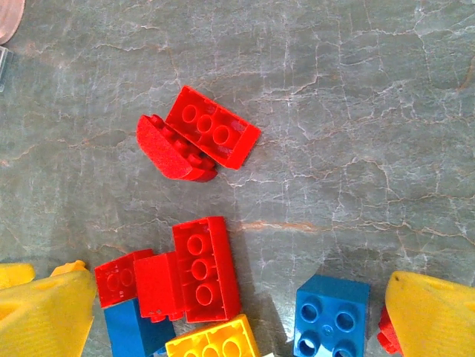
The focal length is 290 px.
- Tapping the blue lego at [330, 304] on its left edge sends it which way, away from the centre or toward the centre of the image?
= away from the centre
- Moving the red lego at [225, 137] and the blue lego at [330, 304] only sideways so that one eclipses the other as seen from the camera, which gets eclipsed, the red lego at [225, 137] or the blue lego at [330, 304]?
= the red lego
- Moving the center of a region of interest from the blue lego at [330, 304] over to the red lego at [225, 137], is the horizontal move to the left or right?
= left
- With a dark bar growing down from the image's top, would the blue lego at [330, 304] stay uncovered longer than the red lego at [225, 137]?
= yes
